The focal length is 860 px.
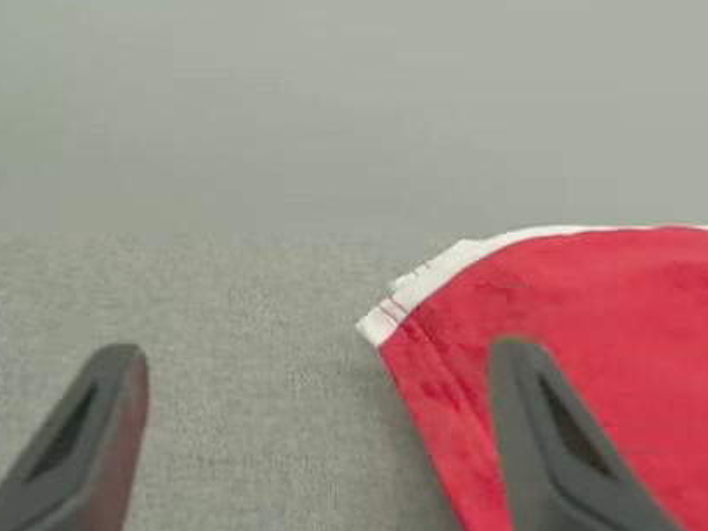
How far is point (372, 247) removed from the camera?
420mm

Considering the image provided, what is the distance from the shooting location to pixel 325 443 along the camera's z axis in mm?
280

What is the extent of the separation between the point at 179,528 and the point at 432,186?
54.2 centimetres

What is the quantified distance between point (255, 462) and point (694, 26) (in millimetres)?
574

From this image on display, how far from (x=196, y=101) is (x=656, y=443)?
1.799 feet

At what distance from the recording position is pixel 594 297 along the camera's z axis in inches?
10.32

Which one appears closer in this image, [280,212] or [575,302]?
[575,302]

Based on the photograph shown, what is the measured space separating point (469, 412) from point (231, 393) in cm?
8.6

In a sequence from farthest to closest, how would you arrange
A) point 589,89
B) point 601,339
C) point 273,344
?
point 589,89
point 273,344
point 601,339

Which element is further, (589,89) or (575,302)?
(589,89)

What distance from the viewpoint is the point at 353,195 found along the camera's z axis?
747mm

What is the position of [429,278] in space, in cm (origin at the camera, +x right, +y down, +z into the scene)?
(2.5, 0.5, 29.6)

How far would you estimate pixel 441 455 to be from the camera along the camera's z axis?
23.7 centimetres

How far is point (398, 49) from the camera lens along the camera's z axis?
2.251ft

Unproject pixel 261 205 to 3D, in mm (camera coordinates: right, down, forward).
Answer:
(-82, -51, 746)

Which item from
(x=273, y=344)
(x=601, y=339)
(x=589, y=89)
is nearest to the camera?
(x=601, y=339)

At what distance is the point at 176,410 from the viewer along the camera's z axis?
28.0 centimetres

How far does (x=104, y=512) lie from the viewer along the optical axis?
8.5 cm

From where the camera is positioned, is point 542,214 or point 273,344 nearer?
point 273,344

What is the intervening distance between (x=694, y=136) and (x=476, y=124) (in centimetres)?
18.4

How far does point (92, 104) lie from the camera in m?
0.692

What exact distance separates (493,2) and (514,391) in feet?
2.031

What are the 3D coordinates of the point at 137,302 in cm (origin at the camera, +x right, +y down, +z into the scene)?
(-8.5, 1.5, 33.0)
